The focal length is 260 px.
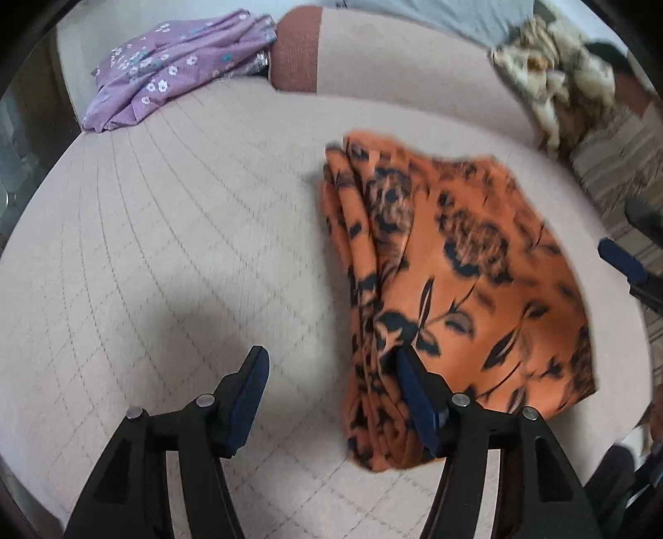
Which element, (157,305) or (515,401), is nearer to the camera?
(515,401)

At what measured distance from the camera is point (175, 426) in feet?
0.203

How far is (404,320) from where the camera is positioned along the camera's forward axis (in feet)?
0.409

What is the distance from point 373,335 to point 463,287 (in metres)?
0.074

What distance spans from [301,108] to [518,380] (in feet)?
1.484

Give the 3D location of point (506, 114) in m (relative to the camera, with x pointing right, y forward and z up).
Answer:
(0.445, 0.418, 0.431)

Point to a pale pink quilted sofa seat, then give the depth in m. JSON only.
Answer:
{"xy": [174, 232], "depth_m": 0.197}

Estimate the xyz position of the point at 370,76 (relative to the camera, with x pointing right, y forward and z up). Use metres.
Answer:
(0.084, 0.397, 0.439)

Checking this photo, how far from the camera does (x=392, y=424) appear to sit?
0.341ft

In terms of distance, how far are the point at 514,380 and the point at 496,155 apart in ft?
1.581

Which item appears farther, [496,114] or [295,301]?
[496,114]

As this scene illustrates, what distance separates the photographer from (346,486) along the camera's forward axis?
0.385 ft

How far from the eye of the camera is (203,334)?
0.516 ft

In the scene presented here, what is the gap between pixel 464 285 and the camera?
0.148 metres

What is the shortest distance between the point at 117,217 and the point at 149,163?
99 mm

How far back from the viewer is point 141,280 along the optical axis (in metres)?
0.169

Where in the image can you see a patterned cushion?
(608,162)

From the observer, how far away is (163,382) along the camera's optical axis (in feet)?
0.443
